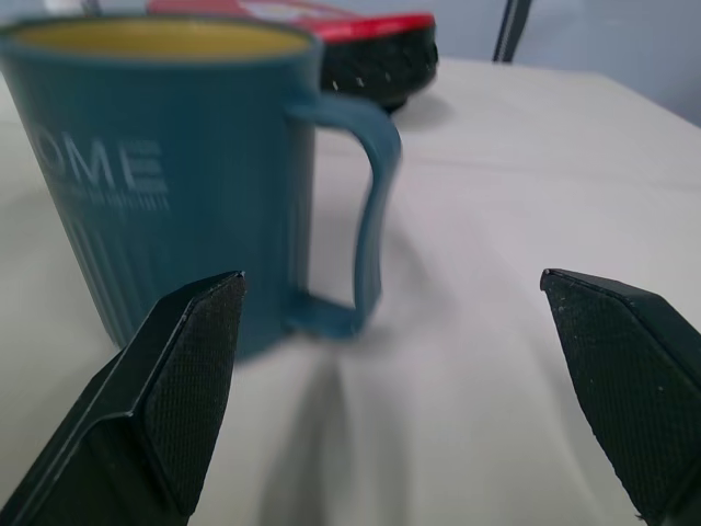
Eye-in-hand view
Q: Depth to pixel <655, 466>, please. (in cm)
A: 6.4 cm
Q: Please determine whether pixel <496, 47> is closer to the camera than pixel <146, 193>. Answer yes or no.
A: no
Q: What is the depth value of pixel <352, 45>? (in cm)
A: 30.1 cm
